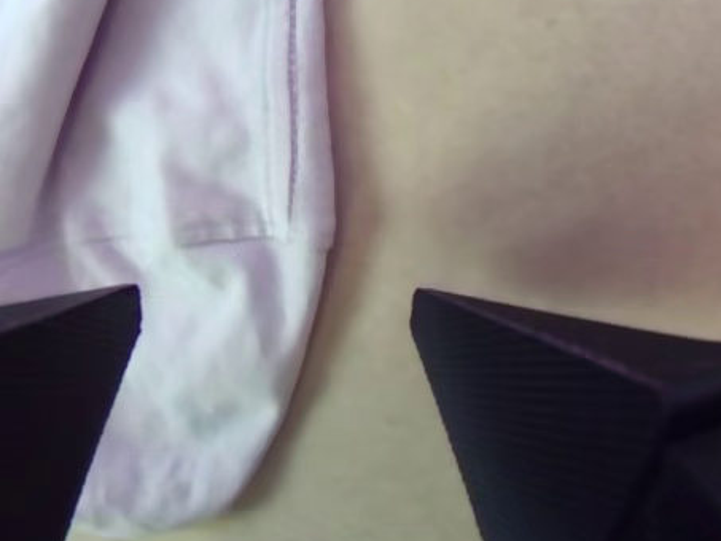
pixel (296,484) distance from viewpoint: 17.3 cm.
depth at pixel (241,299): 14.8 cm.
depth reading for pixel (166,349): 16.6 cm.
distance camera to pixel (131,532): 21.3 cm.
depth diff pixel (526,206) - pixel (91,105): -2.4 cm.
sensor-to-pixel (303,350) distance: 15.0 cm.
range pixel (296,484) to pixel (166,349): 6.2 cm.
